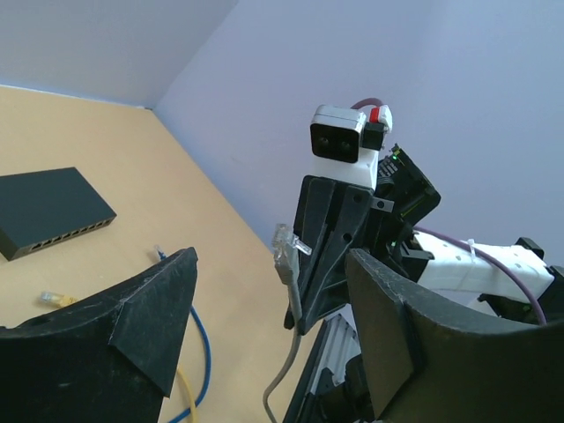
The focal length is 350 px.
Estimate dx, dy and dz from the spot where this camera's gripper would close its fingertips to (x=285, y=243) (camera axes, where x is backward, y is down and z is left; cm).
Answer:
(-1.1, -0.4, -0.6)

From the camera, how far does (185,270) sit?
0.431 ft

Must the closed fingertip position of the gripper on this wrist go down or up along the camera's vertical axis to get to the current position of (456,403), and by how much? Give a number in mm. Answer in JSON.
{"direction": "down", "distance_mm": 16}

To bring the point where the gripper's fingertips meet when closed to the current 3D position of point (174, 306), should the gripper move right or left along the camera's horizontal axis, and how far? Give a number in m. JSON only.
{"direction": "left", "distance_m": 0.032}

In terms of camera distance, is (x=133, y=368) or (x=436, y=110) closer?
(x=133, y=368)

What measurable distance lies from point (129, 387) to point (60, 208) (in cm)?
44.9

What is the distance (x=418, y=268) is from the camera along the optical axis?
0.385 m

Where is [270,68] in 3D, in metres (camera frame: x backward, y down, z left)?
(-0.827, -0.357, 0.035)

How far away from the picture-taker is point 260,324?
2.136 ft

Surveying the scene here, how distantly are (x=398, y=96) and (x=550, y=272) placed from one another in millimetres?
480

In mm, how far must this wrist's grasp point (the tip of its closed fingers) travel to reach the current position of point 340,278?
144

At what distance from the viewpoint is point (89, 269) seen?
454 millimetres

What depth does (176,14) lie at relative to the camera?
2.334 ft

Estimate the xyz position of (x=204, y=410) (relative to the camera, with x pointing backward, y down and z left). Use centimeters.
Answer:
(-44.2, 25.1, 10.3)

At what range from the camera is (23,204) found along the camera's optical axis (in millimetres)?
414

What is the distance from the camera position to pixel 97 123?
68.9 cm

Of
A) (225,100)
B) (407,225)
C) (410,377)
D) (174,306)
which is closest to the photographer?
(410,377)

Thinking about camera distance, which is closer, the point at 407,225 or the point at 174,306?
the point at 174,306

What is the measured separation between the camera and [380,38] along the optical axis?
29.37 inches

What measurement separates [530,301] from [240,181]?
2.192ft

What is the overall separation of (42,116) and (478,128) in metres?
0.836

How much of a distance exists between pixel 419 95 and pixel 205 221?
0.539 metres

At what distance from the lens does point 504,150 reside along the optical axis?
0.720 m

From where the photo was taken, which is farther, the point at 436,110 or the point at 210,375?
the point at 436,110

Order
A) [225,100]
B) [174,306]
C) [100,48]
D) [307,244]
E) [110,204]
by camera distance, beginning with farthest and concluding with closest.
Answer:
[225,100], [100,48], [110,204], [307,244], [174,306]

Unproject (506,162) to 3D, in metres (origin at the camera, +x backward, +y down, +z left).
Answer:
(-0.724, -0.114, -0.470)

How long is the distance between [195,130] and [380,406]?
903 mm
